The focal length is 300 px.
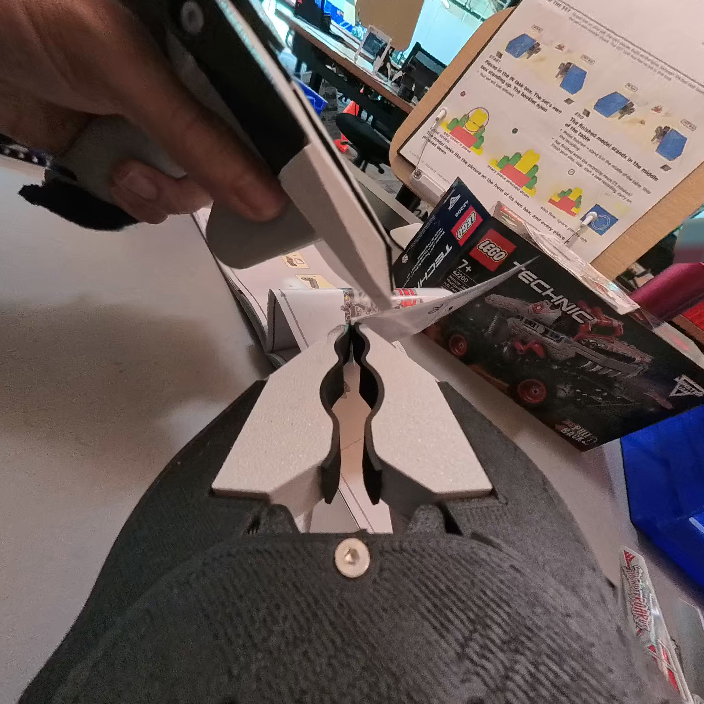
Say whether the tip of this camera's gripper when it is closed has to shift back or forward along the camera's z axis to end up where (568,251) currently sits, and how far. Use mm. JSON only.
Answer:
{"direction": "forward", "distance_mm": 168}

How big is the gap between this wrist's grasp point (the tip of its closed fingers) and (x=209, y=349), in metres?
0.12

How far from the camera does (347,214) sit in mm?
103

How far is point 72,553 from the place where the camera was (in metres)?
0.13

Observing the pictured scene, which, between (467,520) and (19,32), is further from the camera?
(19,32)

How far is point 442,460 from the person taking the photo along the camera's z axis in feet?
0.23

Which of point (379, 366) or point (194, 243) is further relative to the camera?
point (194, 243)

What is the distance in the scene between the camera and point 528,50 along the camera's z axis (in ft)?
1.19

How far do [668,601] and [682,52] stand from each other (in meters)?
0.56

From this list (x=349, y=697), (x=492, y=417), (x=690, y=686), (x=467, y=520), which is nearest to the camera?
(x=349, y=697)

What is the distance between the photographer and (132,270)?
0.752 ft

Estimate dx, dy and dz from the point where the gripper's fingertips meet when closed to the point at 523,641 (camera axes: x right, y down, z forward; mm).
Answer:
(24, 55, -111)

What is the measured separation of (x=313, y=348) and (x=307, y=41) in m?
2.44

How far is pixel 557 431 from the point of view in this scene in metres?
0.35

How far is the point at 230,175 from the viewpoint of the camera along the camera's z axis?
0.321 ft

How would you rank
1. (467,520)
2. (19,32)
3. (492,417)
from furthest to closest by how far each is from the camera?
1. (492,417)
2. (19,32)
3. (467,520)

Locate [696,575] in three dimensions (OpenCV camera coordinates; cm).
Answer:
(33.5, 21.7, 28.7)

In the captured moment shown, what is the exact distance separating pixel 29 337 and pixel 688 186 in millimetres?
598

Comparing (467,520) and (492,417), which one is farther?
(492,417)

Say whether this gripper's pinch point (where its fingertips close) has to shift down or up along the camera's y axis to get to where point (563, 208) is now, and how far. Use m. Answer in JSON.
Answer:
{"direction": "up", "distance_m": 0.160}

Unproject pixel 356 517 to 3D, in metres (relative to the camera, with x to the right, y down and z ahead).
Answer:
(0.003, 0.106, 0.189)

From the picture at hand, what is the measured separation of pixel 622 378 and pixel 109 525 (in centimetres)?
40.9

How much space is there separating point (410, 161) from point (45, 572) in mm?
498

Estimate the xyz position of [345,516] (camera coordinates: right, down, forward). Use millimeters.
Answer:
(-4, 104, 187)

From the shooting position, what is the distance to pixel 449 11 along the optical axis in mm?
4134

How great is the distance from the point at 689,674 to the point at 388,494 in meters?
0.21

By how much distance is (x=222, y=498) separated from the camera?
0.205ft
